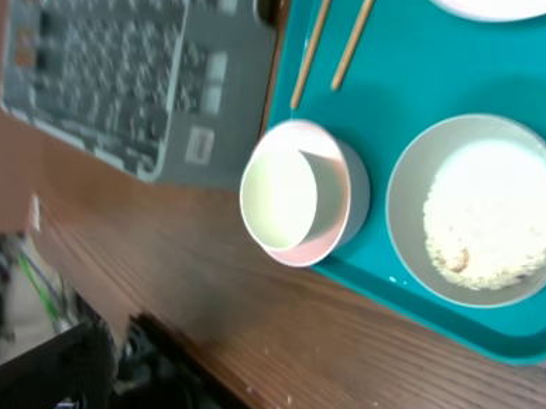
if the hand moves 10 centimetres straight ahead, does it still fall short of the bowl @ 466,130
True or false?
true
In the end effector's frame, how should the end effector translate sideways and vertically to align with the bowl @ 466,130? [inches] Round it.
The gripper should go 4 inches to the right and 1 inch down.
